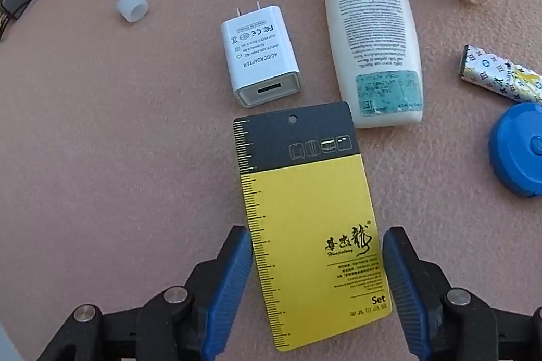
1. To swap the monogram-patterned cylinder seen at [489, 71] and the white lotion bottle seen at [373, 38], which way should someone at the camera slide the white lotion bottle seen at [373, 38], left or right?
right
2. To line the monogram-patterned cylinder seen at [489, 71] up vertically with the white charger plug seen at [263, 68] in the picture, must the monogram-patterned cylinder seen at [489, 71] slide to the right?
no
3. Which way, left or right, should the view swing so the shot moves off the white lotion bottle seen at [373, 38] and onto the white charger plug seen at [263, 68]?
left
